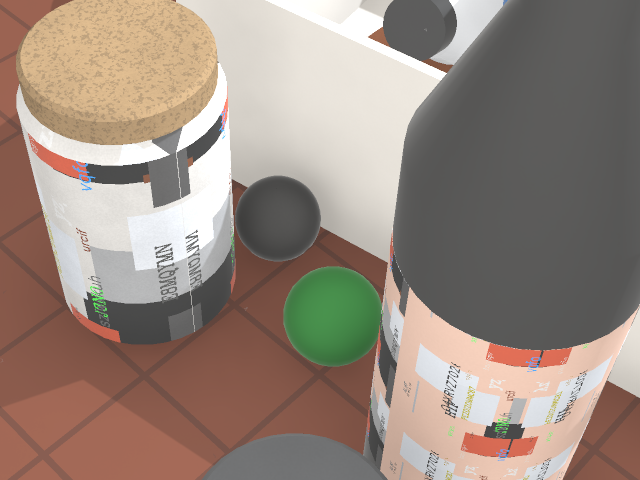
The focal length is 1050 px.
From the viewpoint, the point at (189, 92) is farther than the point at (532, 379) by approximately 7 cm.
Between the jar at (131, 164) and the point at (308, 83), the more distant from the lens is the point at (308, 83).
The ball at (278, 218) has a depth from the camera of 47 cm.
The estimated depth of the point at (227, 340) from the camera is 47 cm.
